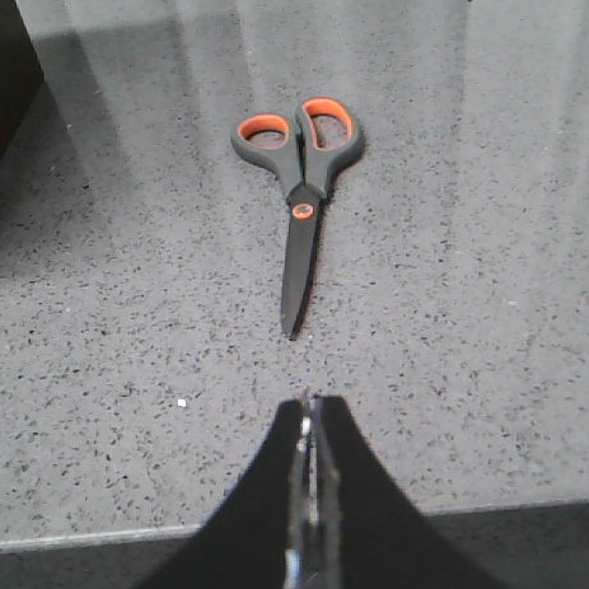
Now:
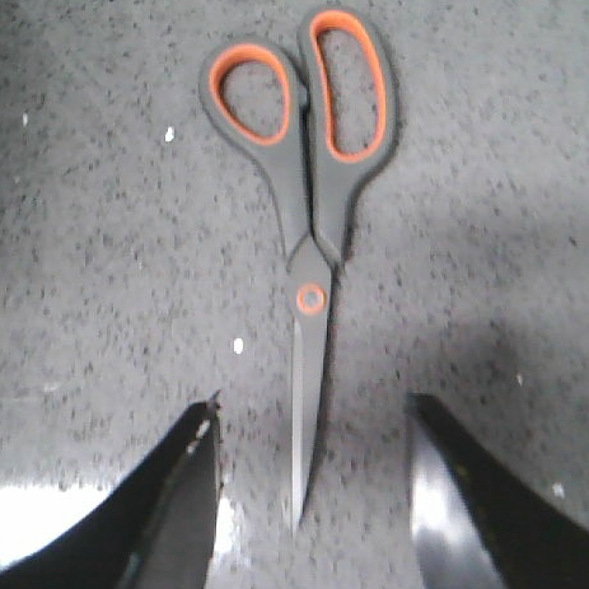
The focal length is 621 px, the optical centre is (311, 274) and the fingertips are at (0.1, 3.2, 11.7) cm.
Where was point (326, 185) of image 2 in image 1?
[313, 161]
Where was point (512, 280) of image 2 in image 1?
[453, 202]
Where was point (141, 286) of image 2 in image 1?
[181, 227]
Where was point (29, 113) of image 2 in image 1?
[119, 163]
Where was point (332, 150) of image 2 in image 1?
[317, 147]
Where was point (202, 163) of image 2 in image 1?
[230, 172]
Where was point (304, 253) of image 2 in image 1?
[299, 192]
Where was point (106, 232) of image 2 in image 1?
[160, 206]
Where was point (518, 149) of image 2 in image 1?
[448, 147]
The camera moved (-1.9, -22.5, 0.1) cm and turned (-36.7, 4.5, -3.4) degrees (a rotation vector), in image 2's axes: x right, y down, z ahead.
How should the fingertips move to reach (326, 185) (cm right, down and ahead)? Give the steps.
Match in image 1: (313, 161)
Lens distortion: small
Corrected for the turn = (313, 161) rotated by (36.7, -4.5, 3.4) degrees = (278, -395)
Parallax in y = -395 - 185 = -580 px
Pixels from centre = -395 - 274 = -669 px
Depth = (focal length * move down - pixels from centre * move ahead) / parallax = (621 * (-22.5) - (-669) * 0.1) / (-580) = (-13972.5 - (-66.9)) / (-580) = -13905.6 / (-580) = 24.0 cm
Right of the camera = (x - centre x) * depth / focal length = (326 - 311) * 24.0 / 621 = 0.6 cm
Down from the camera = (y - centre y) * depth / focal length = (185 - 274) * 24.0 / 621 = -3.4 cm
Offset = (right, down, depth) - fingertips = (0.6, -3.4, 24.0) - (0.1, 3.2, 11.7) = (0.5, -6.6, 12.3) cm
If I closed now, would that point be between the fingertips? no
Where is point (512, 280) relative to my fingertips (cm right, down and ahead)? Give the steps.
Match in image 1: (453, 202)
Lens distortion: small
Corrected for the turn = (453, 202) rotated by (36.7, -4.5, 3.4) degrees = (462, -292)
Parallax in y = -292 - 280 = -572 px
Pixels from centre = -292 - 274 = -566 px
Depth = (focal length * move down - pixels from centre * move ahead) / parallax = (621 * (-22.5) - (-566) * 0.1) / (-572) = (-13972.5 - (-56.6)) / (-572) = -13915.9 / (-572) = 24.3 cm
Right of the camera = (x - centre x) * depth / focal length = (512 - 311) * 24.3 / 621 = 7.9 cm
Down from the camera = (y - centre y) * depth / focal length = (280 - 274) * 24.3 / 621 = 0.2 cm
Offset = (right, down, depth) - fingertips = (7.9, 0.2, 24.3) - (0.1, 3.2, 11.7) = (7.8, -3.0, 12.6) cm
If I closed now, would that point be between the fingertips? no
